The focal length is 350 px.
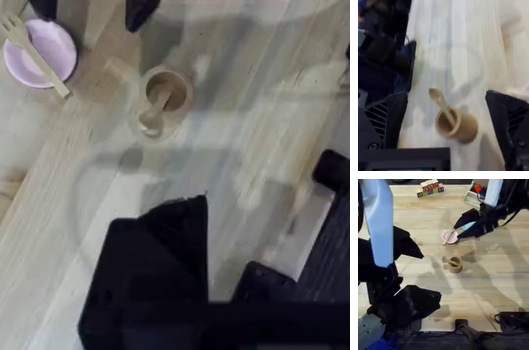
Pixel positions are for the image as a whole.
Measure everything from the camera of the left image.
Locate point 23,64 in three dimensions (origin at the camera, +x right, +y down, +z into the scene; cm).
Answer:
(-17.4, -12.8, 43.0)

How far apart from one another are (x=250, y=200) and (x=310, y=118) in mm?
137

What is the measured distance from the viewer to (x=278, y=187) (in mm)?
449

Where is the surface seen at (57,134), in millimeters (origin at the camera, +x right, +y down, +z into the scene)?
(-137, -48, 434)

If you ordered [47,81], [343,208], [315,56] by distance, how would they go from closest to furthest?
[47,81] < [315,56] < [343,208]

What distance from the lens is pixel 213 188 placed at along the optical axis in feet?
1.454

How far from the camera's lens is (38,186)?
431 millimetres

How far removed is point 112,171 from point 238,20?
25.0cm

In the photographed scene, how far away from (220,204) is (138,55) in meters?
0.211

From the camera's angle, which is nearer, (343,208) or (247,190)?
(247,190)

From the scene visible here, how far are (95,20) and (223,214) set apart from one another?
0.284 metres

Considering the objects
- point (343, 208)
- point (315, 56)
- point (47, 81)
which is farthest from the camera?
point (343, 208)

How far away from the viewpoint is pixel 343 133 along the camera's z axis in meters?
0.458

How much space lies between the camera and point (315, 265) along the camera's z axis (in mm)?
1166

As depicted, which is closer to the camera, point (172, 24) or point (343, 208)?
point (172, 24)

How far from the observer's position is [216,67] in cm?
44.8

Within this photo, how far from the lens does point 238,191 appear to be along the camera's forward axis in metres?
0.445

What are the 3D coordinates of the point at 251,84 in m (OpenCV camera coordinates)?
(0.099, -0.117, 0.451)

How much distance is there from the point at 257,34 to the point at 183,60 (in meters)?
0.104

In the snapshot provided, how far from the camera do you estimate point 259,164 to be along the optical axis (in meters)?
0.448

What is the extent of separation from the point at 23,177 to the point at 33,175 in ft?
0.039

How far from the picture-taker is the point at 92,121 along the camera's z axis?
0.437 m
